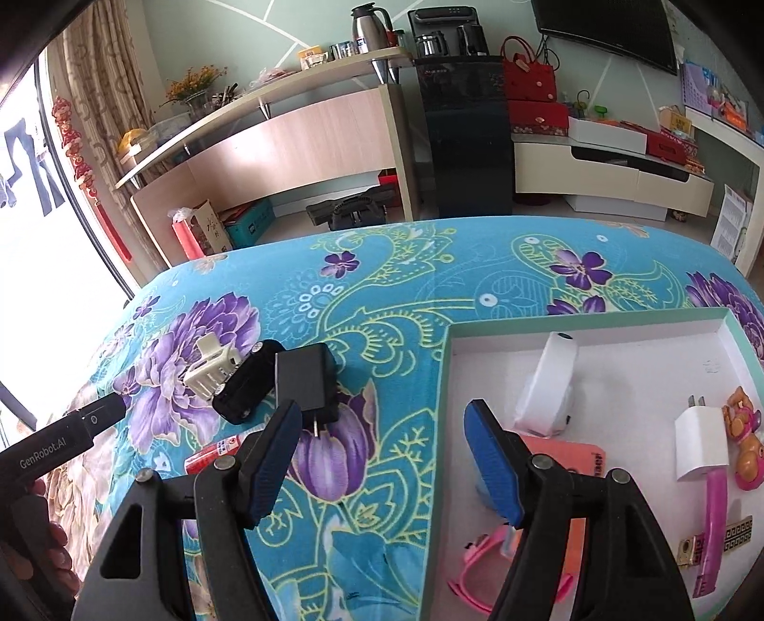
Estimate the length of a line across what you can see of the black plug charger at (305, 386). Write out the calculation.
Actual size ≈ 5.9 cm
Endpoints: (304, 346), (308, 430)
Size in the image = √((308 − 304)² + (430 − 346)²) = 84 px
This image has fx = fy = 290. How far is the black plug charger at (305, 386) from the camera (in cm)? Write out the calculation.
Distance = focal length × actual size / size in the image = 290 × 5.9 / 84 = 20.4 cm
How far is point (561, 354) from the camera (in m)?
0.131
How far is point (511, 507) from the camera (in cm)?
6.4
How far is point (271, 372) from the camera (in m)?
0.214
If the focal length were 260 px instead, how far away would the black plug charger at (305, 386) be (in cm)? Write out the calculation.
Distance = focal length × actual size / size in the image = 260 × 5.9 / 84 = 18.3 cm
